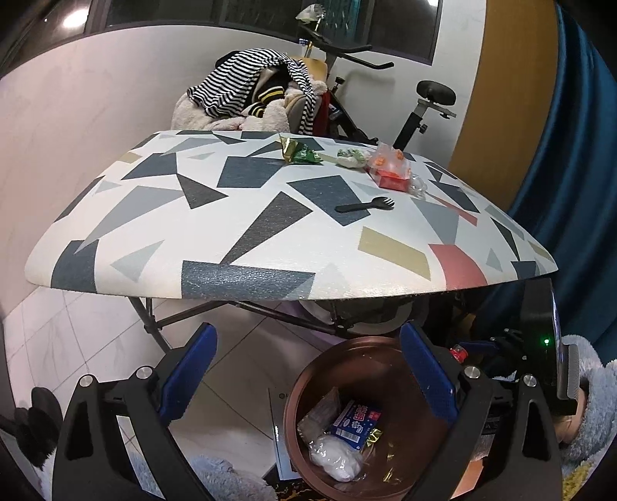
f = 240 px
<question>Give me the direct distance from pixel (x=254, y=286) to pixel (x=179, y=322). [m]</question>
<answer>0.617 meters</answer>
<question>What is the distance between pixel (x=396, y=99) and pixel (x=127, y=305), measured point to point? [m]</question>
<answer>1.701 meters</answer>
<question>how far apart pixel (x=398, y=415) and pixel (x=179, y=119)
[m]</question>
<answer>1.246 meters</answer>
